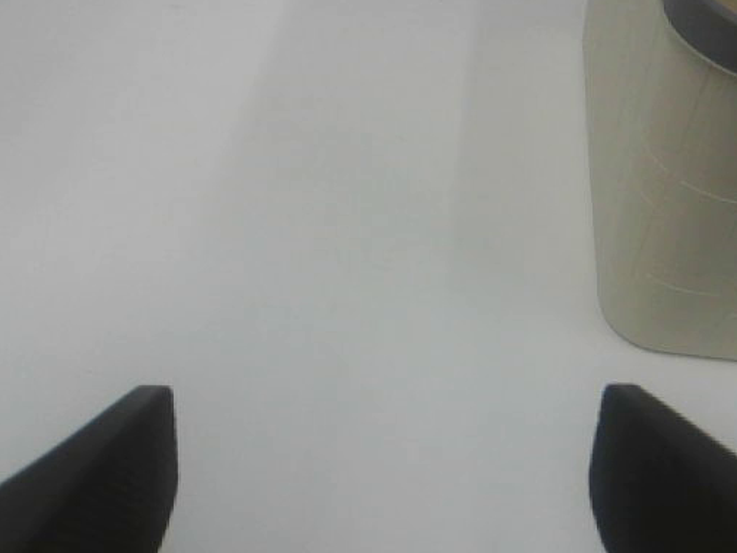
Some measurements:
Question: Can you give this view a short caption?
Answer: A container beside an empty stretch of pale surface

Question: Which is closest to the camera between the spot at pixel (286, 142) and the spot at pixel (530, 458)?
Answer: spot at pixel (530, 458)

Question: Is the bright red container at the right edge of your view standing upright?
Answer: That container is beige, not red.

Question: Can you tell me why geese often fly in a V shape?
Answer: Flying in a V helps geese save energy by using the lift from the bird ahead.

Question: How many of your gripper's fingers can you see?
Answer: Two

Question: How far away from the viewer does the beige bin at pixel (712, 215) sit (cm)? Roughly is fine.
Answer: 30

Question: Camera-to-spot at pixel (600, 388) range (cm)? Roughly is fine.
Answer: 38

